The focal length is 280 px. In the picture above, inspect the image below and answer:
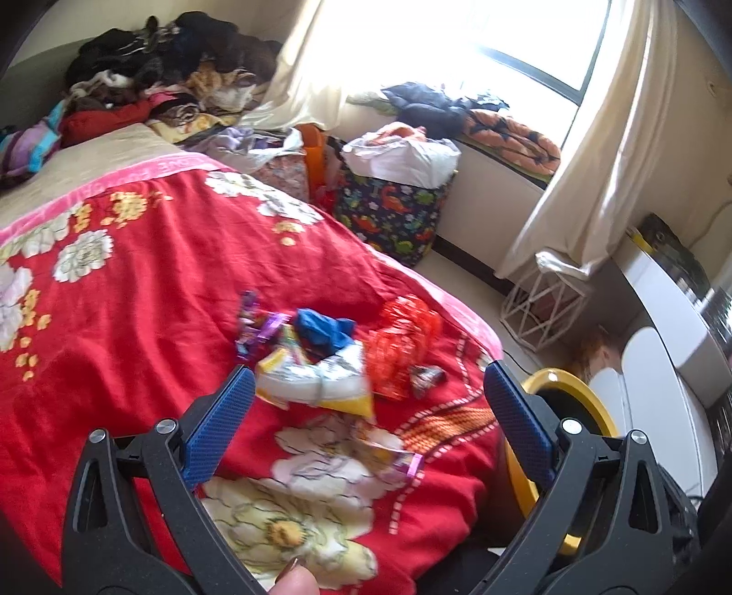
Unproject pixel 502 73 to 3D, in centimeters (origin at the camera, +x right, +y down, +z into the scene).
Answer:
(99.2, -158.0, 139.4)

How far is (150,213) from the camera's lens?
13.17 inches

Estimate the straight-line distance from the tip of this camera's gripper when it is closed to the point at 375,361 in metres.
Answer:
0.101

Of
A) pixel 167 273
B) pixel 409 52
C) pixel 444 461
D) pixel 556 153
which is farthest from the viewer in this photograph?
pixel 409 52

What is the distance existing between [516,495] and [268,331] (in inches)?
11.26

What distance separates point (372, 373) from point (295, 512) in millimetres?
129

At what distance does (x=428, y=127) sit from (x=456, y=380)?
1.336 m

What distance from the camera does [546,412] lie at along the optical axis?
0.232 feet

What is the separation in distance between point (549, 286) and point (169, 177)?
4.821ft

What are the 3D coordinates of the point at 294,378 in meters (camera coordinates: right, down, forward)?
(-0.049, 0.060, 0.183)

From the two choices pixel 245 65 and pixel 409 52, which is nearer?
pixel 245 65

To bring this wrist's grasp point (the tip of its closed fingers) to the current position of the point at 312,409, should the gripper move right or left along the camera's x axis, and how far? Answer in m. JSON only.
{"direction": "left", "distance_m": 0.042}

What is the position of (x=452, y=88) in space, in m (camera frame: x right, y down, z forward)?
(0.541, -1.269, 1.363)

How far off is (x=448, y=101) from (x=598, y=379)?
4.825 feet

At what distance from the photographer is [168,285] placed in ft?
0.801

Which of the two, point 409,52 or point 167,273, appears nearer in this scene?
point 167,273

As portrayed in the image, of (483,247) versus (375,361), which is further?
(483,247)

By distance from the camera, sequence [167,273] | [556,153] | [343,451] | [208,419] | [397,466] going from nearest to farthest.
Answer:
[208,419] → [397,466] → [343,451] → [167,273] → [556,153]

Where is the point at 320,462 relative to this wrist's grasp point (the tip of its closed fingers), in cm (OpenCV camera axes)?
(-3.3, 9.2, 4.8)

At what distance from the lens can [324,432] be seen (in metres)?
0.215

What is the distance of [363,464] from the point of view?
0.188 meters

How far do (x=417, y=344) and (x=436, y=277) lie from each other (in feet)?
3.925

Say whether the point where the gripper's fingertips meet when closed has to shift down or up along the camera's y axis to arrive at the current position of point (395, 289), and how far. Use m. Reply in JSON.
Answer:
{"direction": "up", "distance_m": 0.037}

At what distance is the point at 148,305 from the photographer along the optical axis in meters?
0.219

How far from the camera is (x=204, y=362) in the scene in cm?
20.8

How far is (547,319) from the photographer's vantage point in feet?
4.000

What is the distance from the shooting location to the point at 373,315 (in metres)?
0.343
